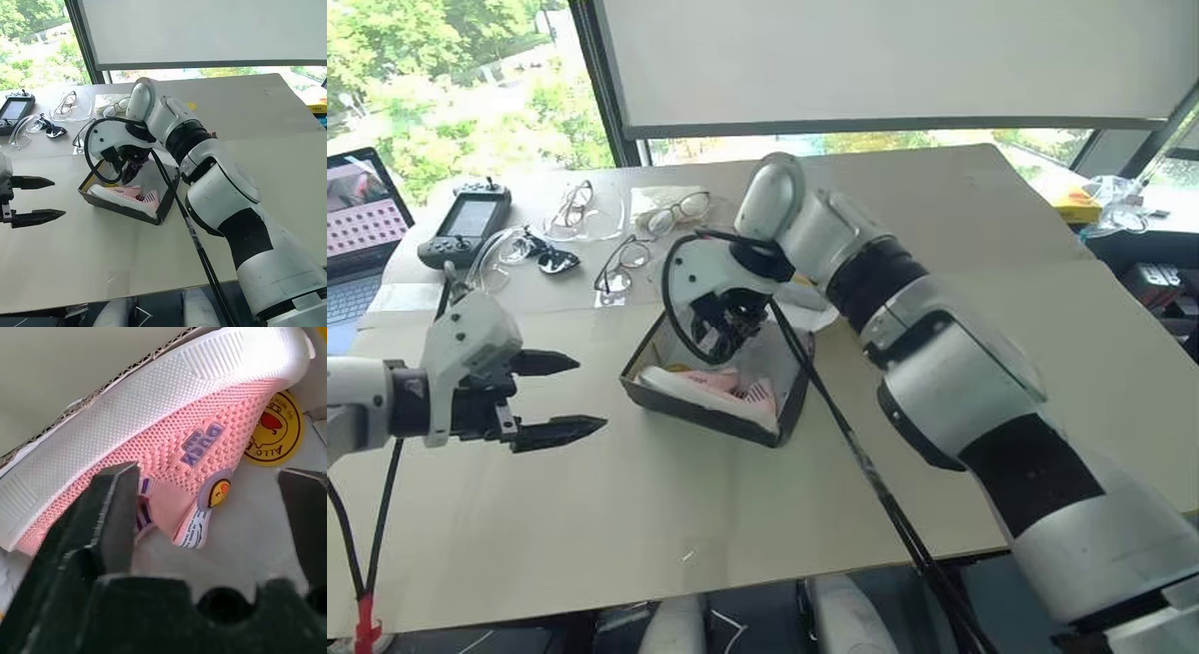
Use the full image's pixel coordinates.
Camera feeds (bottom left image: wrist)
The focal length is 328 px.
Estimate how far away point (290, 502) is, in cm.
11.3
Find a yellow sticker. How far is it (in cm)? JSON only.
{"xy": [277, 431], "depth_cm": 18.9}
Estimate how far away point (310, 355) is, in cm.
12.9
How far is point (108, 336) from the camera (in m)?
0.189
